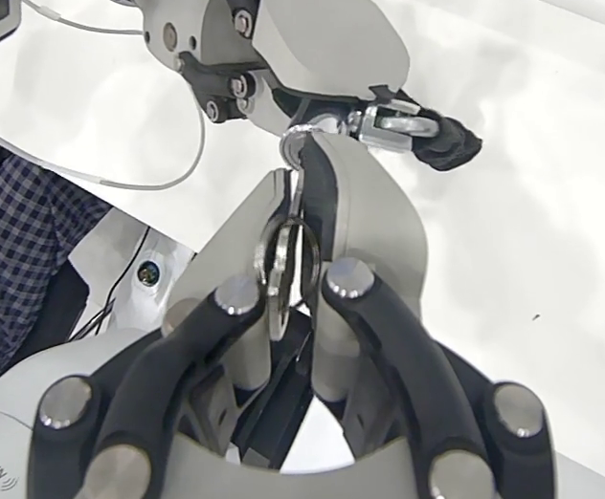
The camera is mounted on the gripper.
Prompt: Pixel (250, 65) is how far from pixel (222, 364)?
(a) 8.7 centimeters
(b) 17.5 centimeters
(c) 24.9 centimeters
(d) 12.4 centimeters
Response: (d) 12.4 centimeters

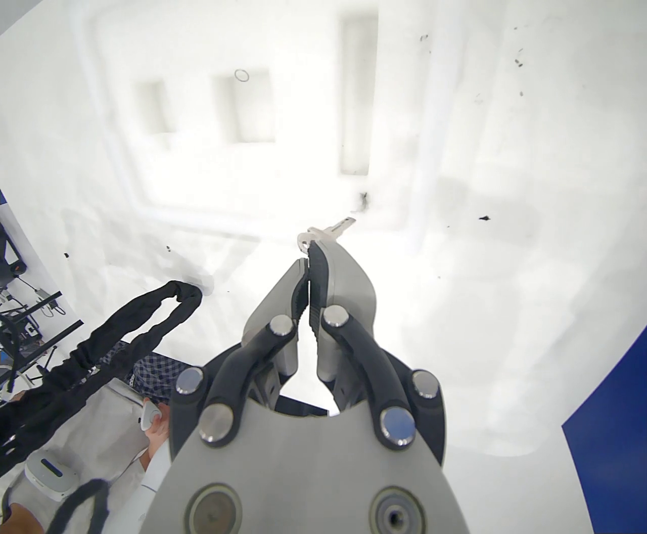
Prompt: Pixel (206, 190) is how far from the foam tray at (303, 126)?
(a) 11.4 centimeters
(b) 21.3 centimeters
Response: (a) 11.4 centimeters

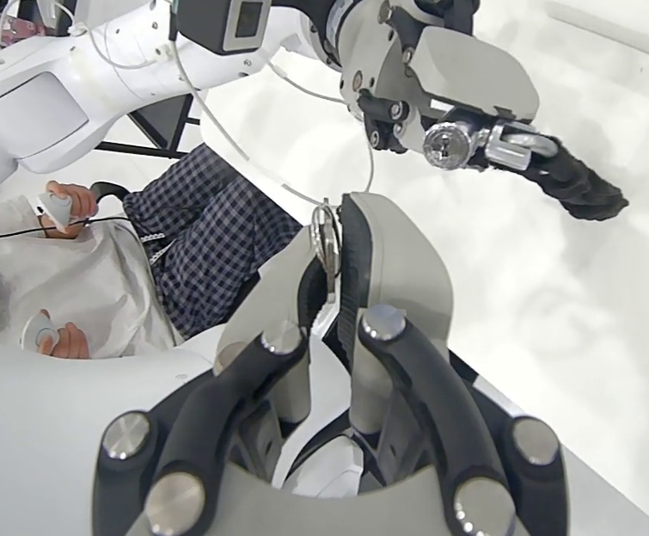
Prompt: The lock at (488, 144) is how far from the keyhole at (443, 144)?
Response: 1.8 centimeters

